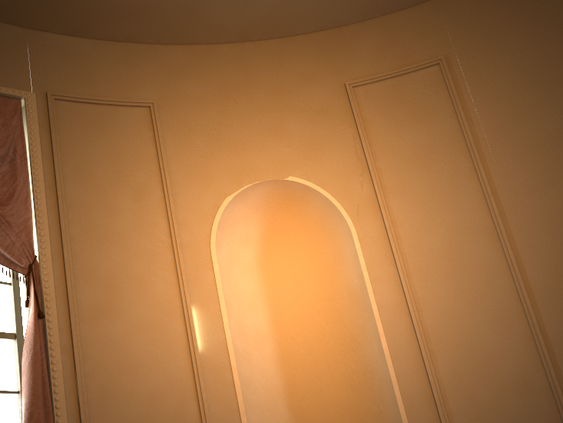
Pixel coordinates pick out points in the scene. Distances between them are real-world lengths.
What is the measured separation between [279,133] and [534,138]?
1.66 meters

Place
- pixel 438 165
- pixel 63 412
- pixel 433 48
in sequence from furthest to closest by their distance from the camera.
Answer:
pixel 433 48 → pixel 438 165 → pixel 63 412

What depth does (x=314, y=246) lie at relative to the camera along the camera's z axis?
15.5 ft

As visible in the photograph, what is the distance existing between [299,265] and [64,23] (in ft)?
7.25

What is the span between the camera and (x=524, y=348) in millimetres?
4014

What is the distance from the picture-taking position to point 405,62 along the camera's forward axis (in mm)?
4880

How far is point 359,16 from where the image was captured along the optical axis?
5012 mm

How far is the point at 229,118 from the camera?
4.69 m

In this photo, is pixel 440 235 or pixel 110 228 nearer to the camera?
pixel 110 228

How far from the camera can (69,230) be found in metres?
3.91

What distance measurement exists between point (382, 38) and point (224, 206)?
173cm

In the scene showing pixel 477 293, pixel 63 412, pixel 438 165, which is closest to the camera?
pixel 63 412

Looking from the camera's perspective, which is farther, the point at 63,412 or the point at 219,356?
the point at 219,356

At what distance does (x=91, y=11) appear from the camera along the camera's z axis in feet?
14.4

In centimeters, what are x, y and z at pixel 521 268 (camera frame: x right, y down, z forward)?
(148, 35, 419)

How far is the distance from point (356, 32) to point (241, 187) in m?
1.50

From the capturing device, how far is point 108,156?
14.0ft

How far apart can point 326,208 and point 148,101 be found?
137 cm

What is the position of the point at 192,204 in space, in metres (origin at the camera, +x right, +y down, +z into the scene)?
(-0.56, -0.04, 4.33)

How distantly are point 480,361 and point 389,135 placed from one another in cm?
162

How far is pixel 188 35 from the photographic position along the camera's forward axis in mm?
4804

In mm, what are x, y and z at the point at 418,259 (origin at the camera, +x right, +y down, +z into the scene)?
(869, 306, 4325)

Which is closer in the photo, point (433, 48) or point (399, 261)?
point (399, 261)
